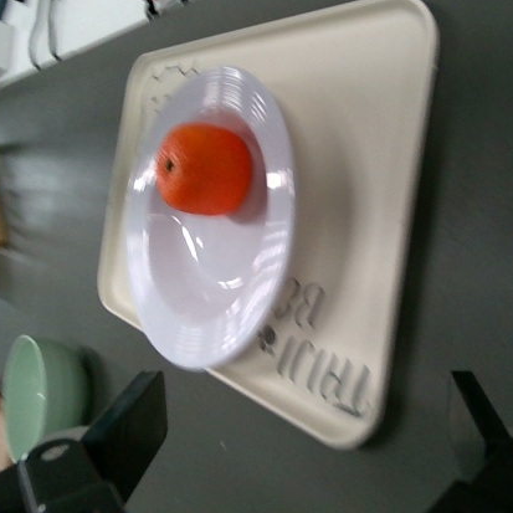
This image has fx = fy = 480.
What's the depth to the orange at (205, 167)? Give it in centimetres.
33.4
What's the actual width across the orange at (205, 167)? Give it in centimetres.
6.8
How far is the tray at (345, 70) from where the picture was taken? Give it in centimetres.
31.4
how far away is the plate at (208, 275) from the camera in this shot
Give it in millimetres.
396
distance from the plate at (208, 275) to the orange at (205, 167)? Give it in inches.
4.1
